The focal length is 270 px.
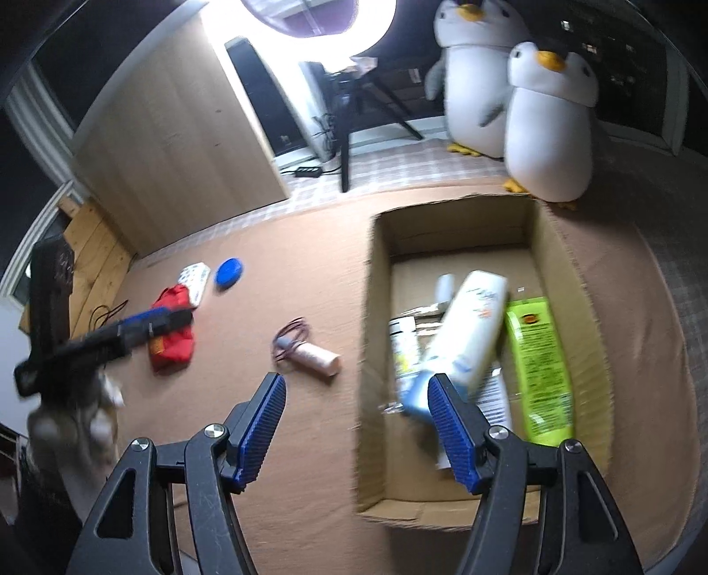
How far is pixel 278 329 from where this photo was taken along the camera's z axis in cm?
30.7

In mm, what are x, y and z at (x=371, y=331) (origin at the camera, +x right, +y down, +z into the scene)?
(12, 20, 204)

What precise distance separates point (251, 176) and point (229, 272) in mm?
188

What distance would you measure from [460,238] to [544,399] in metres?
0.18

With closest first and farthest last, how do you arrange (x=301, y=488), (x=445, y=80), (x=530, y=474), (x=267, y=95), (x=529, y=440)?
1. (x=530, y=474)
2. (x=529, y=440)
3. (x=301, y=488)
4. (x=445, y=80)
5. (x=267, y=95)

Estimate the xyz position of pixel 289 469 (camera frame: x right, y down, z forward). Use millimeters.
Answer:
(-62, 155, 218)

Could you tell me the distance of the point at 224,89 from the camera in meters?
0.29

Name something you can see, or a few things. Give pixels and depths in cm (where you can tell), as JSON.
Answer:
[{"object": "sunscreen tube", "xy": [465, 336], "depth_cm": 18.8}, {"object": "cardboard box", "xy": [370, 310], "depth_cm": 20.8}, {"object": "thread spool", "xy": [315, 357]}]

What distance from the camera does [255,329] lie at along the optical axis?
319 mm

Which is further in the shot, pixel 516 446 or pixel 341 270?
pixel 341 270

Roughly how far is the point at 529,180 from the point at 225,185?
1.637 ft

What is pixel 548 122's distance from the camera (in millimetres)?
179

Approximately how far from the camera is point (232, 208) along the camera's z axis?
0.48 m

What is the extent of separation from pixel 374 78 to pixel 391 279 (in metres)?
0.39

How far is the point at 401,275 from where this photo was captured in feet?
0.92

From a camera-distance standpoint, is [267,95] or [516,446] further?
[267,95]

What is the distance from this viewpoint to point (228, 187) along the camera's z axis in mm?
445

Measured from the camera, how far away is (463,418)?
0.08 metres
